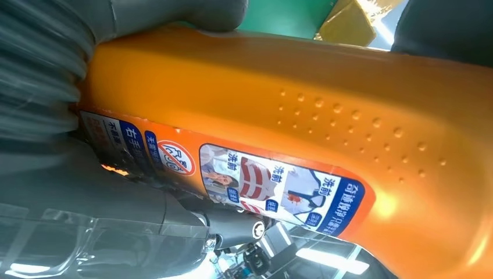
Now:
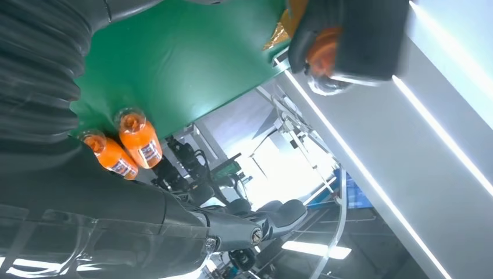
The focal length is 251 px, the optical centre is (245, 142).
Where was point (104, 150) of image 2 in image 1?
hidden
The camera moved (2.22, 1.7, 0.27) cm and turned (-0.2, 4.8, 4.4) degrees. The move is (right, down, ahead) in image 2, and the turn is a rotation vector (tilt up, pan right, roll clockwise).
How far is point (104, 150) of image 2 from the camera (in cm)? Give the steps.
Match in image 1: hidden, so can't triangulate
Estimated depth ≈ 53.1 cm
